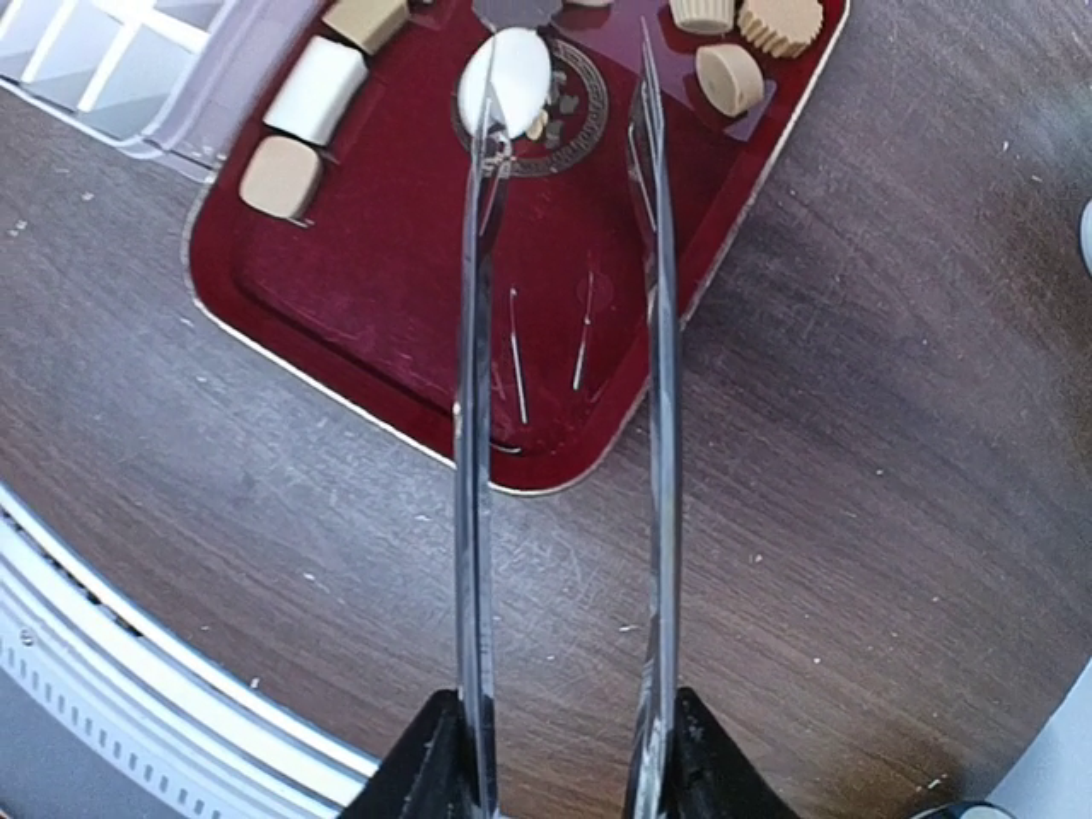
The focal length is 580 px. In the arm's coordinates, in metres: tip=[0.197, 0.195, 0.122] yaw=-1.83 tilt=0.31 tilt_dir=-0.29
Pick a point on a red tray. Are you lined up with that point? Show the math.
Red tray: at (350, 297)
Going straight down, the gripper lands at: (558, 525)
Error right in the image ≈ -0.071 m
Error up in the image ≈ 0.084 m
Image right, in the arm's axes = (cos(yaw), sin(yaw)) = (cos(-1.83), sin(-1.83)) = (-0.256, -0.967)
Image up, in the arm's axes = (-sin(yaw), cos(yaw)) = (0.967, -0.256)
Move = error right × image right + error up × image up = -0.071 × (-0.256, -0.967) + 0.084 × (0.967, -0.256) = (0.099, 0.047) m
Target = tip + move = (0.197, 0.195) + (0.099, 0.047) = (0.296, 0.242) m
Distance to move = √(0.099² + 0.047²) = 0.110 m
Lined up (within 0.02 m)? 0.110 ≥ 0.02, so no
